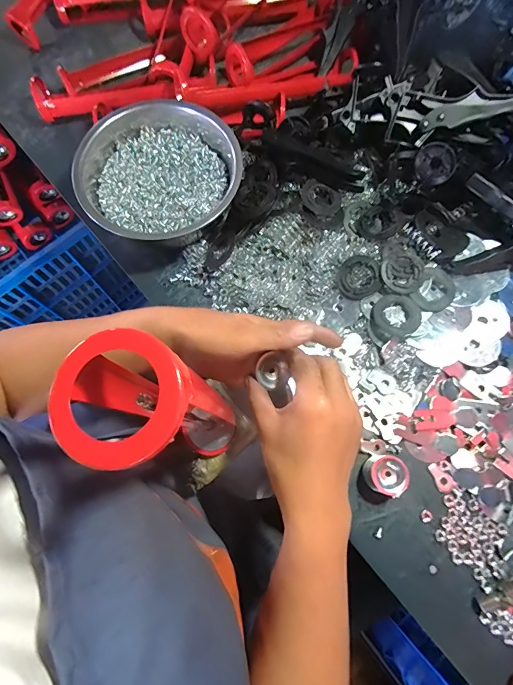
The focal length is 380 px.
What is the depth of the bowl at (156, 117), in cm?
45.0
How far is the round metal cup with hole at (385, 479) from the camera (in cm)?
37.0
